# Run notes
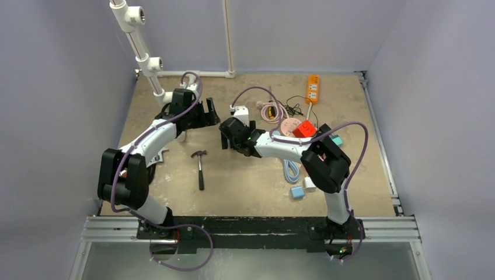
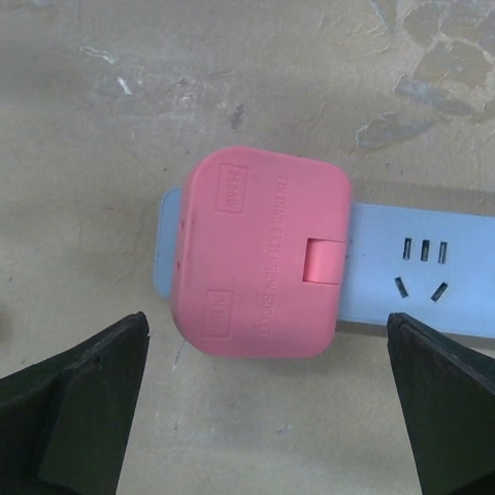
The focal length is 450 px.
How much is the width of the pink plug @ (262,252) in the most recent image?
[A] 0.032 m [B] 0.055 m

[B]

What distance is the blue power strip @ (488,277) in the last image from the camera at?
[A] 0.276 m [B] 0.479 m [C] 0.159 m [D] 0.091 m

[C]

